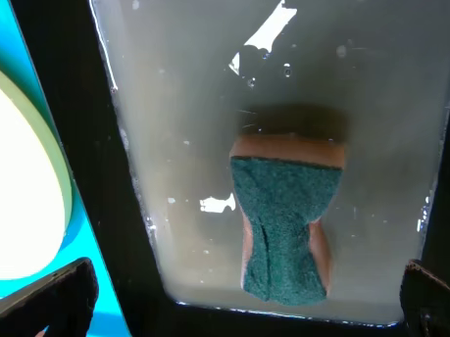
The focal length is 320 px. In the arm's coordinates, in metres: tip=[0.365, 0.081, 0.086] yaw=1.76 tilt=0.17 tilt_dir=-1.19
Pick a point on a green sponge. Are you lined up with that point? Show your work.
Green sponge: at (285, 189)
Where the gripper would land: (270, 175)
Gap right in the picture ≈ 0.008 m
Gap up in the picture ≈ -0.007 m
Picture right, in the arm's axes = (cos(yaw), sin(yaw)) = (cos(1.76), sin(1.76)) = (-0.188, 0.982)
Picture up, in the arm's axes = (-sin(yaw), cos(yaw)) = (-0.982, -0.188)
Move = gap right × picture right + gap up × picture up = 0.008 × (-0.188, 0.982) + (-0.007) × (-0.982, -0.188) = (0.005, 0.009) m
New position = tip + move = (0.365, 0.081) + (0.005, 0.009) = (0.370, 0.090) m
Distance to move = √(0.005² + 0.009²) = 0.010 m
Lined up (within 0.02 m)? 0.010 < 0.02, so yes
